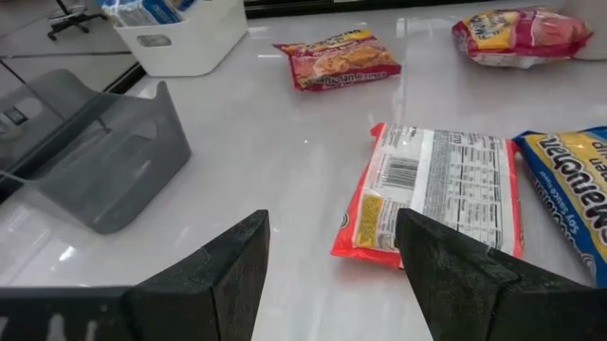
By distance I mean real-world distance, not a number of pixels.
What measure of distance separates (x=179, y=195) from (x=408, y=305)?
0.22 m

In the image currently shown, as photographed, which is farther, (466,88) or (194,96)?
(194,96)

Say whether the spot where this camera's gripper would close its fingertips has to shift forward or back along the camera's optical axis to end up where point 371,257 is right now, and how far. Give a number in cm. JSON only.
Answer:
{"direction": "forward", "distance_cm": 9.4}

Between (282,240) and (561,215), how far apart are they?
19.6 centimetres

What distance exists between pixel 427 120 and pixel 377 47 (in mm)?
121

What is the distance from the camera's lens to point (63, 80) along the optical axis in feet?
1.16

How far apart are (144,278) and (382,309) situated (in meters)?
0.18

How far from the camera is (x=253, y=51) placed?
508 mm

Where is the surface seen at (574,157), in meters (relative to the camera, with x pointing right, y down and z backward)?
(0.185, -0.011, -0.209)

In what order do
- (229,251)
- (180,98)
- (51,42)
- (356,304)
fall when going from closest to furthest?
(229,251) < (356,304) < (180,98) < (51,42)

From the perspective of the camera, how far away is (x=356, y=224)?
0.708ft

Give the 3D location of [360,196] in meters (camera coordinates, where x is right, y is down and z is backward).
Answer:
(0.041, 0.017, -0.227)

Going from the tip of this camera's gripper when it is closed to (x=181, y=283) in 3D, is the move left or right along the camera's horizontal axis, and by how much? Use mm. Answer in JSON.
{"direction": "left", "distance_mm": 34}

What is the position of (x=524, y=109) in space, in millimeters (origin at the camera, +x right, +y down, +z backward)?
(218, -64, -304)

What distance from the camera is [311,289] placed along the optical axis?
0.698ft

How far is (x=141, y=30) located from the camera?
0.41 metres

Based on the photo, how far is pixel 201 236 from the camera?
26.0cm

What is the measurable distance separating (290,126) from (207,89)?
17.0 centimetres

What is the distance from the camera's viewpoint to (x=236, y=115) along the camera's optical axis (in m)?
0.38

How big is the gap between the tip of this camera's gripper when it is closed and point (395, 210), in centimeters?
11.4

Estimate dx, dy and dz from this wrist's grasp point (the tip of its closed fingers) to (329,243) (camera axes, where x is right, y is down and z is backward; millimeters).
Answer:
(8, 35, -126)

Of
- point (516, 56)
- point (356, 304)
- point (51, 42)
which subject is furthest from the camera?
point (51, 42)

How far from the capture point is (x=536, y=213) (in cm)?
22.3

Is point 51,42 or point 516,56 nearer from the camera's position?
point 516,56

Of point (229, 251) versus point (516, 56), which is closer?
point (229, 251)

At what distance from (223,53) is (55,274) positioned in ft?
1.22

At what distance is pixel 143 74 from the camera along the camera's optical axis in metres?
0.50
